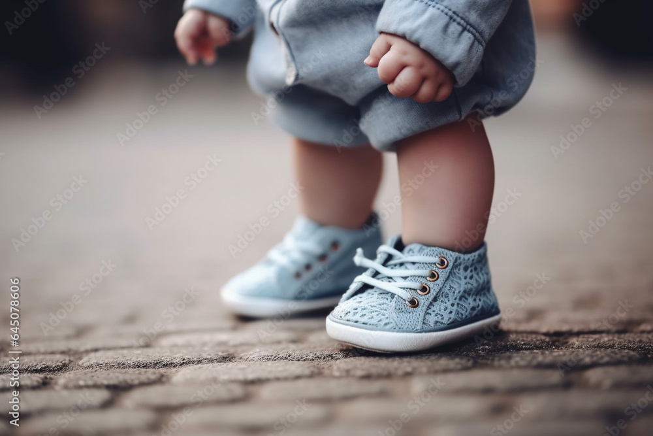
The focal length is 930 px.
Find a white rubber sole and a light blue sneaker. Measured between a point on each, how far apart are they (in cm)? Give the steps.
White rubber sole: at (403, 337), depth ≈ 65.5 cm
Light blue sneaker: at (415, 299), depth ≈ 67.0 cm
Gap in the image plane ≈ 2.8 cm
Depth gap = 67.0 − 65.5 = 1.5 cm
Distance = √(gap in the image plane² + depth gap²) = √(2.8² + 1.5²) = 3.2 cm
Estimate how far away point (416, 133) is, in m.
0.69
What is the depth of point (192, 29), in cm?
87.8
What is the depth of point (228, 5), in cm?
85.5
